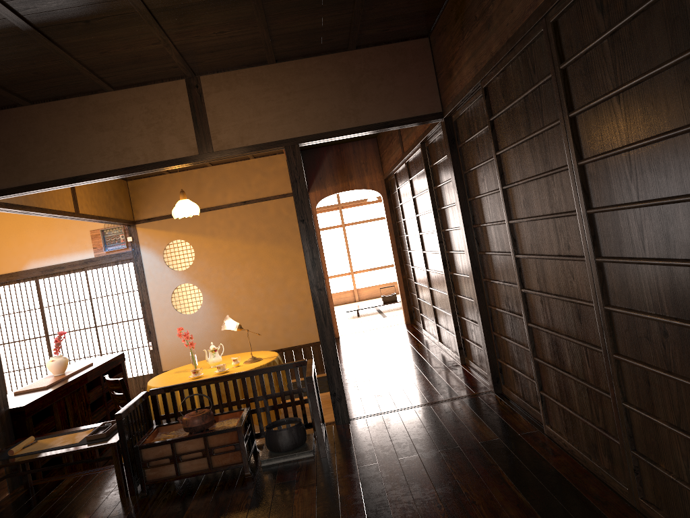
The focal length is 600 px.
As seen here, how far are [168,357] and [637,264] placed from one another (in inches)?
276

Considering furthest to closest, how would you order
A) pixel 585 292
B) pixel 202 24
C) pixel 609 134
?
1. pixel 202 24
2. pixel 585 292
3. pixel 609 134

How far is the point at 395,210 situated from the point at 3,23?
5744mm

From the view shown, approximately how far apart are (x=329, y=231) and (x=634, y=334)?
14.5 m

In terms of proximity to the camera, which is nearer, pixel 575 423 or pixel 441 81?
pixel 575 423

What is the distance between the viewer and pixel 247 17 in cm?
337

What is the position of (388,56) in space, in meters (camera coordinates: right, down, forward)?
(0.31, -1.32, 4.27)

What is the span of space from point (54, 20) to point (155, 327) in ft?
18.4

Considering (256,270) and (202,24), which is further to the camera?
(256,270)

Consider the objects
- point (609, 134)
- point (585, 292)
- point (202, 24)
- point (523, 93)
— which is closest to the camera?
point (609, 134)

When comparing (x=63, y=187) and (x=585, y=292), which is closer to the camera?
(x=585, y=292)

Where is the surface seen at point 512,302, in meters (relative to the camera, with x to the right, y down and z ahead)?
(1.04, 0.38, 3.71)

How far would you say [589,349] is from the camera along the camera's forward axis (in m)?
2.56

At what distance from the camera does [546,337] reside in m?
3.10

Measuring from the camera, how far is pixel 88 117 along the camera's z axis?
164 inches

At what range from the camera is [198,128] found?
13.8 feet

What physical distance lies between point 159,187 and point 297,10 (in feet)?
16.9

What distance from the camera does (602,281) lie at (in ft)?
7.69

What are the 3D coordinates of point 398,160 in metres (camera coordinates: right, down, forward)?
(0.59, -0.90, 6.62)

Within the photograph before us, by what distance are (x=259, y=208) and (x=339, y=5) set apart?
15.9 feet

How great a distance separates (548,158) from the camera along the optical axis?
8.71 ft

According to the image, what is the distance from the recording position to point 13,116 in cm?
415

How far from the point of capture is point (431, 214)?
18.0ft
